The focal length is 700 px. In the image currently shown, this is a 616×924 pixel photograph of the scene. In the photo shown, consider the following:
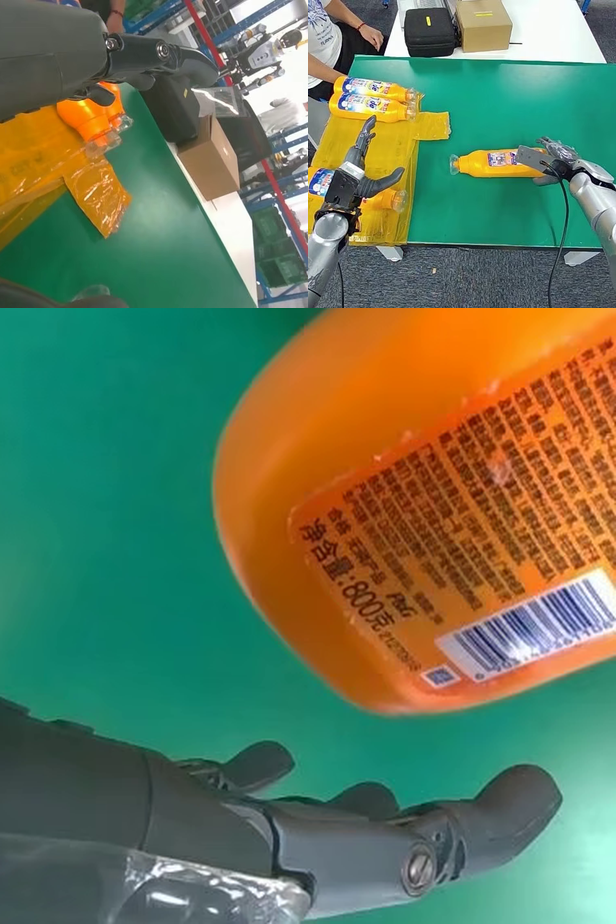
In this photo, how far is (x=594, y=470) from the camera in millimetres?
104

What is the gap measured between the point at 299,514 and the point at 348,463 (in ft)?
0.045

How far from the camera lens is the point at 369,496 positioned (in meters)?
0.117

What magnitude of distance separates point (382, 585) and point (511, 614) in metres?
0.024

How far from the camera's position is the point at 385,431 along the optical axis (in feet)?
0.365

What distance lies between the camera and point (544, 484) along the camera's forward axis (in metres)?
0.108

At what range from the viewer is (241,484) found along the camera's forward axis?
0.129 metres

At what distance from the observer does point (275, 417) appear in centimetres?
12.3

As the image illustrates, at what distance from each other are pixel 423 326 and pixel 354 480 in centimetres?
2.6

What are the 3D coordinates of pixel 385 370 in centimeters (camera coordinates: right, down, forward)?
(1.2, -3.8, 10.8)

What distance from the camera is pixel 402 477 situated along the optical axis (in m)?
0.114

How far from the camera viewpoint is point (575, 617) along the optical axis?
0.123m

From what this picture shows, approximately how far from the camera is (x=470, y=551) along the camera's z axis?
119 millimetres

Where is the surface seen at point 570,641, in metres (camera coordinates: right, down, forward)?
(0.049, 0.005, 0.128)

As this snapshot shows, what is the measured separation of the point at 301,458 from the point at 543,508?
0.135 feet

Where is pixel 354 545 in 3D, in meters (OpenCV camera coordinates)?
(0.009, -0.012, 0.124)
